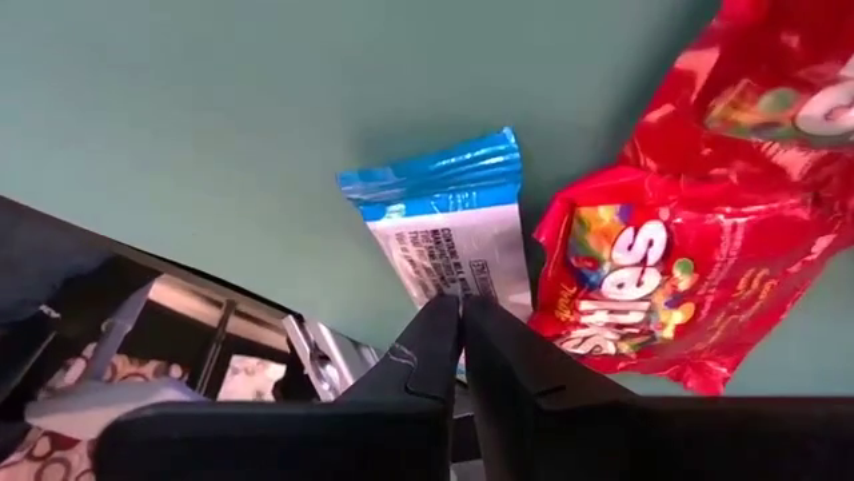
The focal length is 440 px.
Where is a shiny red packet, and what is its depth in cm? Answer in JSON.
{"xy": [694, 229], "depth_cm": 7.6}
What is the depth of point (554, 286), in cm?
9.2
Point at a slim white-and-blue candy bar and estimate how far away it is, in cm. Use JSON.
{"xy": [447, 237], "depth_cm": 8.8}
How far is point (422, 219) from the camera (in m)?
0.084
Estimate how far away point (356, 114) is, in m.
0.076
